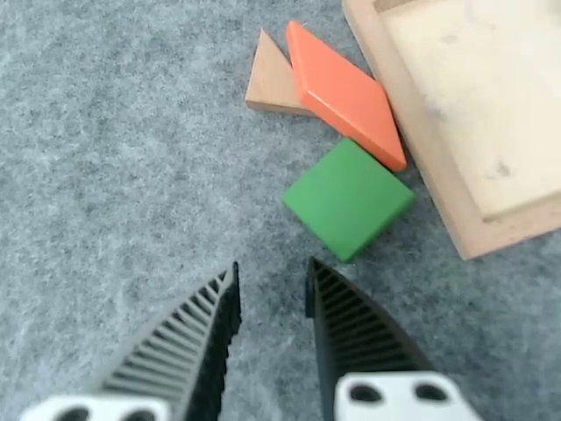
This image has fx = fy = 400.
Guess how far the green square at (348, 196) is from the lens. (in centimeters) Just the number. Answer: 13.5
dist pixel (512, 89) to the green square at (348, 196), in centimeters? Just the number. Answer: 7.5
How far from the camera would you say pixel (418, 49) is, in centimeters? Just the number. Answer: 15.1
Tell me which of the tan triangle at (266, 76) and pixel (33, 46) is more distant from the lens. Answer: pixel (33, 46)
